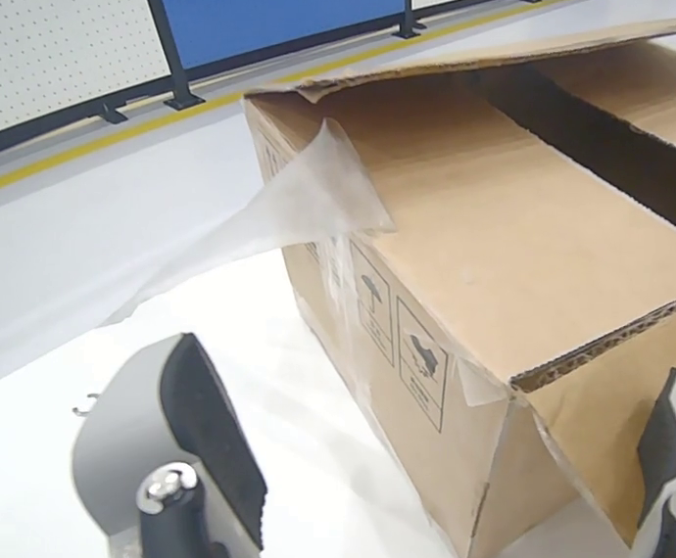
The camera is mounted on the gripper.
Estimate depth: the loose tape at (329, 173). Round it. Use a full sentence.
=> Measured from the camera, the loose tape at (329, 173) is 20 centimeters away.
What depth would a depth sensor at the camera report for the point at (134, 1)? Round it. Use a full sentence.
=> Seen from the camera, the point at (134, 1) lies at a depth of 211 centimeters.
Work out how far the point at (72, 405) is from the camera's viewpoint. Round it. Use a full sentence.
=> In camera coordinates, the point at (72, 405) has a depth of 34 centimeters.
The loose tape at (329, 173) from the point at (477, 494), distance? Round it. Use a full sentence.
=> The actual distance between the loose tape at (329, 173) and the point at (477, 494) is close to 14 centimeters.
